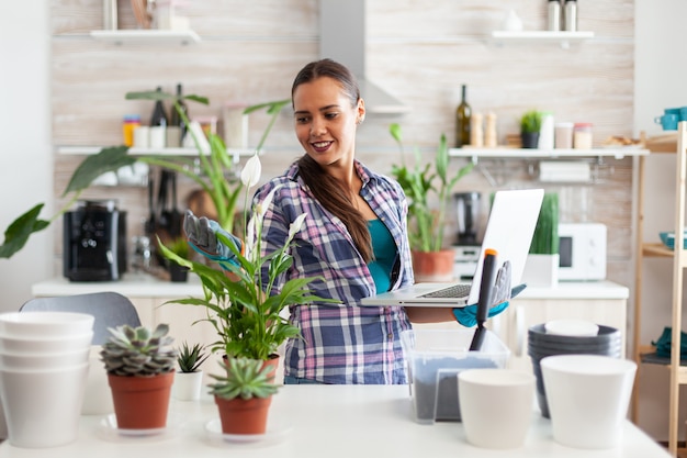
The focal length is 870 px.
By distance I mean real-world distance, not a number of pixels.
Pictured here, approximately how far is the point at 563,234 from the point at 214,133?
1.66 meters

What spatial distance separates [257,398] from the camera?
1.41 m

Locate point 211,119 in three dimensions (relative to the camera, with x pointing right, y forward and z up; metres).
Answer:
(-0.62, 4.09, 0.52)

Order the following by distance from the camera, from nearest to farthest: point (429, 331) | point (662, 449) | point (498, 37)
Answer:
point (662, 449)
point (429, 331)
point (498, 37)

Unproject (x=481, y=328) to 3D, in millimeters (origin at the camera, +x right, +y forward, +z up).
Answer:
(272, 1709, -197)

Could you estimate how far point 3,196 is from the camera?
13.8 feet

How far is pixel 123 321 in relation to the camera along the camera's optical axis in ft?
7.89

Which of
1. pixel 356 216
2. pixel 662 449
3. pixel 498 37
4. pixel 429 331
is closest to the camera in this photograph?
pixel 662 449

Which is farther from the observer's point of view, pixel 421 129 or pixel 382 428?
pixel 421 129

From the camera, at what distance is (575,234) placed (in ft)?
12.8

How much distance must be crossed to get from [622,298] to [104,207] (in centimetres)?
232

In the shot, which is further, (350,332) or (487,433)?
(350,332)

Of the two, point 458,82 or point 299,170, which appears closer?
point 299,170

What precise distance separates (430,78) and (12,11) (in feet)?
6.70

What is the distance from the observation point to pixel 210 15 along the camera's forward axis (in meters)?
4.18

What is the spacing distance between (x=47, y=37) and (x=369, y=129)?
5.31 feet

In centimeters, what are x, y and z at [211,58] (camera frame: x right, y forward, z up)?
(-64, 421, 83)

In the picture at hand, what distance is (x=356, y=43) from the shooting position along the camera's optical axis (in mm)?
4020

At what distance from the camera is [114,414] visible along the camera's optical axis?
1541 mm

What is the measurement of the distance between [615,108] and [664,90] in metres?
0.24

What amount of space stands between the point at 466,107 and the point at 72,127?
1.91 m

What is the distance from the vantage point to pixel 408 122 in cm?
420

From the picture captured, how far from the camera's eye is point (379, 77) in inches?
165
